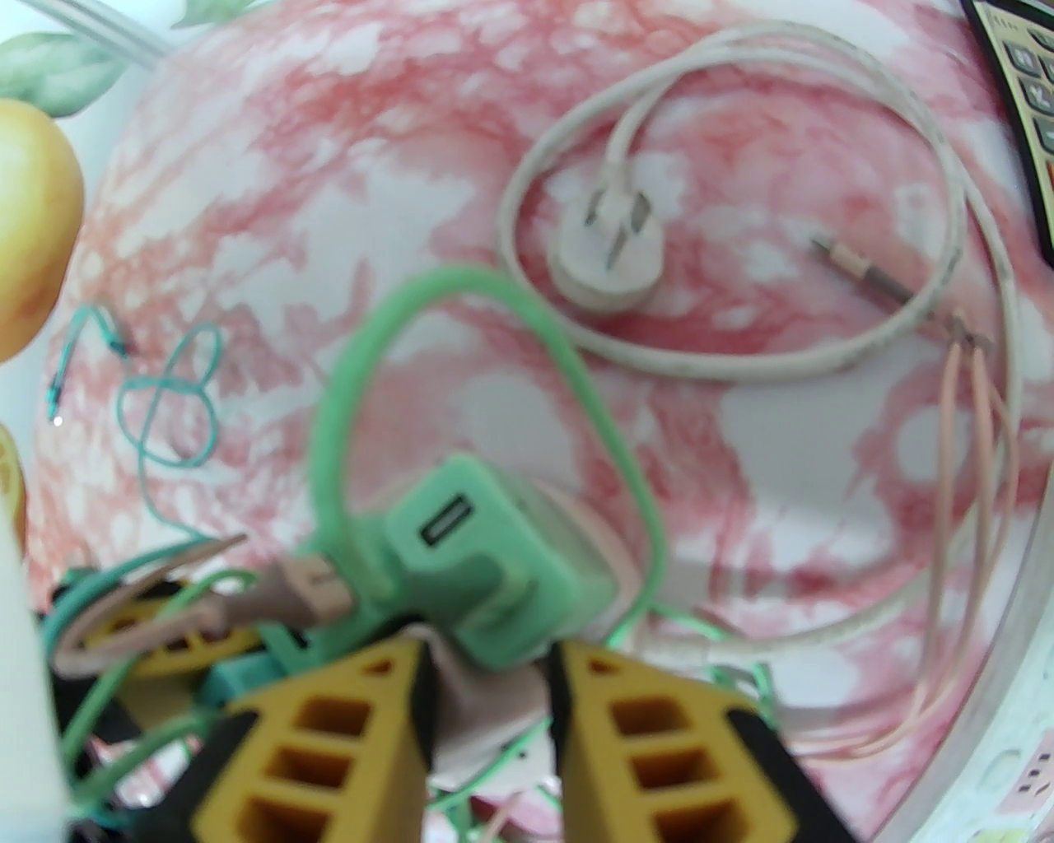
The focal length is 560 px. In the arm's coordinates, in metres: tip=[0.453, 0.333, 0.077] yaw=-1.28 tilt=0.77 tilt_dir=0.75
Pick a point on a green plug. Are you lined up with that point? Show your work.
Green plug: pixel (485, 559)
Where the gripper would land if lowered straight down: (516, 665)
Error right in the picture ~ -0.004 m
Error up in the picture ~ 0.021 m
Picture right, in the arm's axes = (cos(yaw), sin(yaw)) = (cos(-1.28), sin(-1.28)) = (0.287, -0.958)
Picture up, in the arm's axes = (-sin(yaw), cos(yaw)) = (0.958, 0.287)
Move = error right * picture right + error up * picture up = -0.004 * (0.287, -0.958) + 0.021 * (0.958, 0.287) = (0.019, 0.010) m
New position = tip + move = (0.453, 0.333) + (0.019, 0.010) = (0.472, 0.343) m
Distance to move = sqrt(0.019**2 + 0.010**2) = 0.021 m
Lined up (within 0.02 m)? 0.021 >= 0.02, so no
